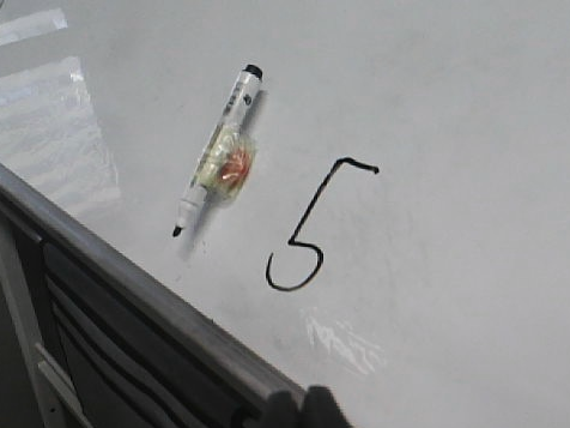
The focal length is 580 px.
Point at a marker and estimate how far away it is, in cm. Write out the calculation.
Position in the image: (246, 89)
Endpoints: (178, 236), (256, 66)
Size in pixels = √((256 − 178)² + (236 − 66)²) = 187 px
Actual size ≈ 13.1 cm
Depth = focal length × actual size / size in pixels = 580 × 13.1 / 187 = 40.6 cm
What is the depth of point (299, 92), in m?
0.411
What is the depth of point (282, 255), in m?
0.375
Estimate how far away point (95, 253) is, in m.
0.486
